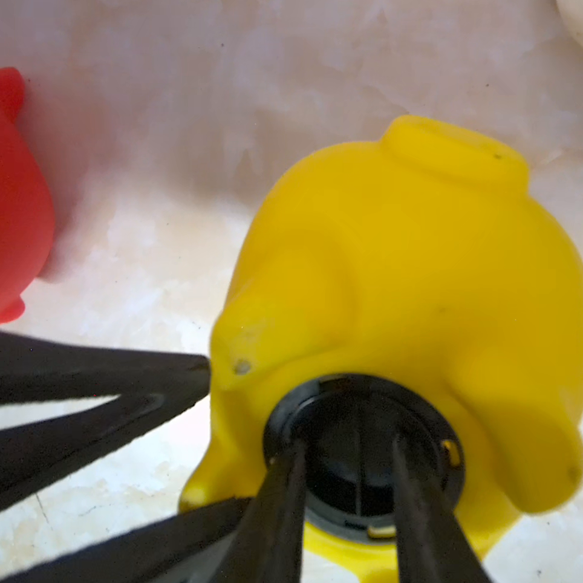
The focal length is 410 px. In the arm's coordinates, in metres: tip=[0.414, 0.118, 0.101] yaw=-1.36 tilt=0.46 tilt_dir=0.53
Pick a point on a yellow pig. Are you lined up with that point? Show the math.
Yellow pig: at (409, 259)
Going straight down, the gripper lands at: (350, 463)
Offset right in the image ≈ 0.013 m
Offset up in the image ≈ 0.046 m
Image right, in the arm's axes = (cos(yaw), sin(yaw)) = (cos(-1.36), sin(-1.36)) = (0.209, -0.978)
Image up, in the arm's axes = (-sin(yaw), cos(yaw)) = (0.978, 0.209)
Move = offset right * image right + offset up * image up = 0.013 * (0.209, -0.978) + 0.046 * (0.978, 0.209) = (0.048, -0.003) m
Goal = tip + move = (0.414, 0.118) + (0.048, -0.003) = (0.462, 0.115) m
Length of the move = sqrt(0.048^2 + (-0.003)^2) = 0.048 m
Lined up (within 0.02 m)? 0.048 >= 0.02, so no
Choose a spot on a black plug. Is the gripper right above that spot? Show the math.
Black plug: at (366, 406)
Going straight down, the gripper lands at: (350, 463)
Offset right in the image ≈ 0.005 m
Offset up in the image ≈ 0.016 m
Image right, in the arm's axes = (cos(yaw), sin(yaw)) = (cos(-1.36), sin(-1.36)) = (0.209, -0.978)
Image up, in the arm's axes = (-sin(yaw), cos(yaw)) = (0.978, 0.209)
Move = offset right * image right + offset up * image up = 0.005 * (0.209, -0.978) + 0.016 * (0.978, 0.209) = (0.017, -0.002) m
Goal = tip + move = (0.414, 0.118) + (0.017, -0.002) = (0.431, 0.116) m
Length of the move = sqrt(0.017^2 + (-0.002)^2) = 0.017 m
Lined up (within 0.02 m)? 0.017 < 0.02, so yes
